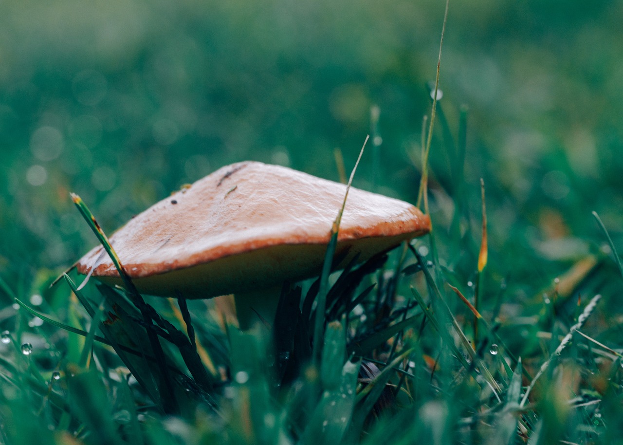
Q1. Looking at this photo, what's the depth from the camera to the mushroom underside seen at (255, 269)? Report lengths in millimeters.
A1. Maybe 113 millimeters.

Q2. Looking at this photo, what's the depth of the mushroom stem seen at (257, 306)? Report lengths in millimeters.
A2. Maybe 132 millimeters.

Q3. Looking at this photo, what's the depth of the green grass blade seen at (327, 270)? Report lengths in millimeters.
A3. Maybe 110 millimeters.

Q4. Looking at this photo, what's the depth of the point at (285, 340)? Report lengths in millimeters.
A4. Maybe 121 millimeters.

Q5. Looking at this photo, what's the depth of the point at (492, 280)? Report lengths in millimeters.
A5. Maybe 171 millimeters.

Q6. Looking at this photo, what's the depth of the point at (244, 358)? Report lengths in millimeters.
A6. Maybe 102 millimeters.

